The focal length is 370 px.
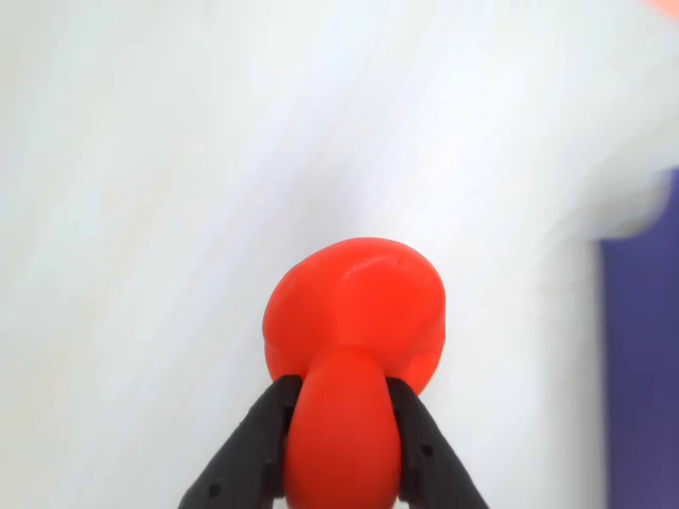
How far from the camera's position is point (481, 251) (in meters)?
0.17

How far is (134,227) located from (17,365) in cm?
9.2

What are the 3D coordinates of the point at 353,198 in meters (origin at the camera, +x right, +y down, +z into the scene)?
(0.022, -0.039, 0.181)

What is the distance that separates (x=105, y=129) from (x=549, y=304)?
9.32 inches

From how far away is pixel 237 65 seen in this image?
19.1cm

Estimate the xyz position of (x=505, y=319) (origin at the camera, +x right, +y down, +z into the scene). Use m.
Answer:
(0.090, 0.019, 0.169)

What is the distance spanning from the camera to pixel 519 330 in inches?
6.60

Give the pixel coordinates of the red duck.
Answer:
[355, 319]

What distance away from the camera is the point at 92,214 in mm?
191

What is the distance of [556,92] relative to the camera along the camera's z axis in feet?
0.58

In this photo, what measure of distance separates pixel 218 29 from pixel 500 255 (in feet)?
0.60

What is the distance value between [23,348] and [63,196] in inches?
3.17

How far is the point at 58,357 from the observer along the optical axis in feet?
0.60

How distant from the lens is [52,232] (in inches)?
7.55

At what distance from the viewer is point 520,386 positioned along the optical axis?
0.539ft
